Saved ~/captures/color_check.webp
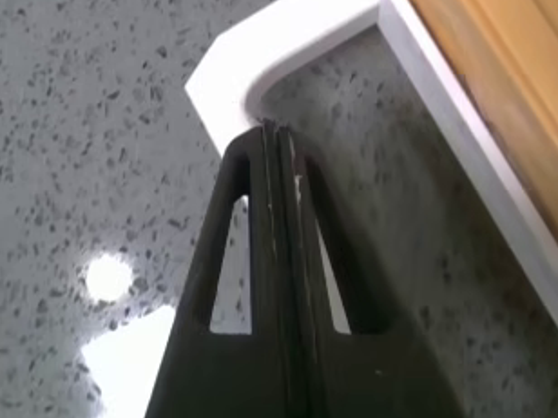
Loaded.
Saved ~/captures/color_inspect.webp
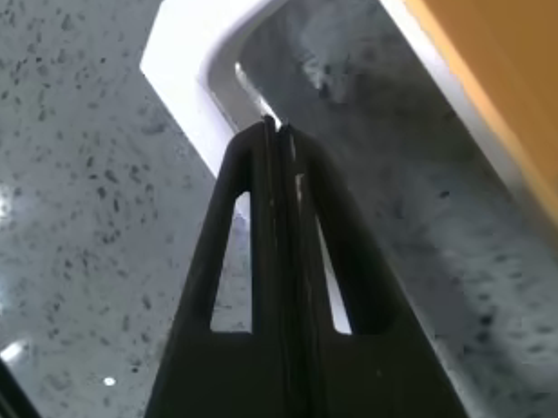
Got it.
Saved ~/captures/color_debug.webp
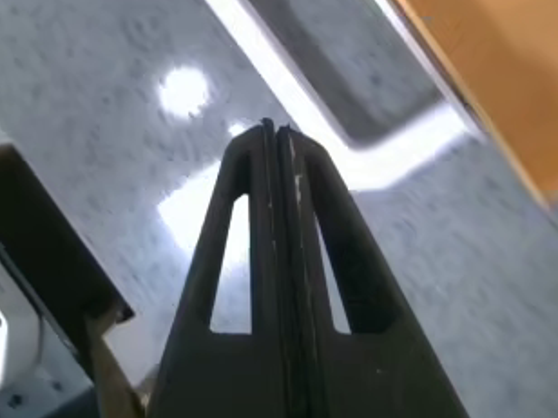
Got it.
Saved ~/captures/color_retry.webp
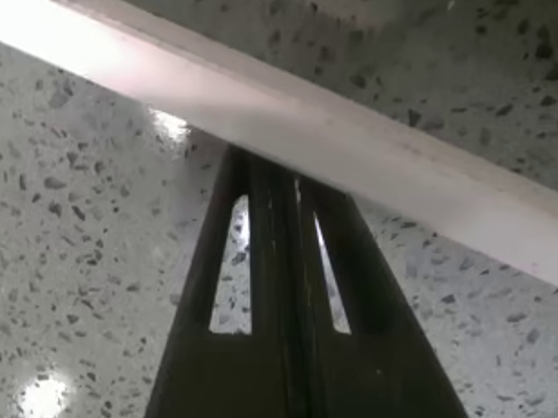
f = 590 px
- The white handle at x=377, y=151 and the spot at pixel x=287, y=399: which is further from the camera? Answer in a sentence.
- I think the white handle at x=377, y=151.
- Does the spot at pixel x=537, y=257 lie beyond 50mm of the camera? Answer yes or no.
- yes
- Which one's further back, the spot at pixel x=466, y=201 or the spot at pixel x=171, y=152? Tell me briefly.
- The spot at pixel x=171, y=152, I'd say.
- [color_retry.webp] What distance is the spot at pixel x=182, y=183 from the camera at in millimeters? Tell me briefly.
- Approximately 138mm.
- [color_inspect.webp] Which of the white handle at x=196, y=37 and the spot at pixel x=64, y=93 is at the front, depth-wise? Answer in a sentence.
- The white handle at x=196, y=37 is closest.
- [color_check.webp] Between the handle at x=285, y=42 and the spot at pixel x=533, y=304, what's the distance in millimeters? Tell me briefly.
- About 105mm, straight-line.
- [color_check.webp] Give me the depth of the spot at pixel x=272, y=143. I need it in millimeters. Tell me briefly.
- 111mm, roughly.
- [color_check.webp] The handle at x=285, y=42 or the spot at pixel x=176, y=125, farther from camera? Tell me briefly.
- The spot at pixel x=176, y=125, I'd say.
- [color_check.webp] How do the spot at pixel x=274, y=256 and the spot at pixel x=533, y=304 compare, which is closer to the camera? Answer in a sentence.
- It's the spot at pixel x=274, y=256.
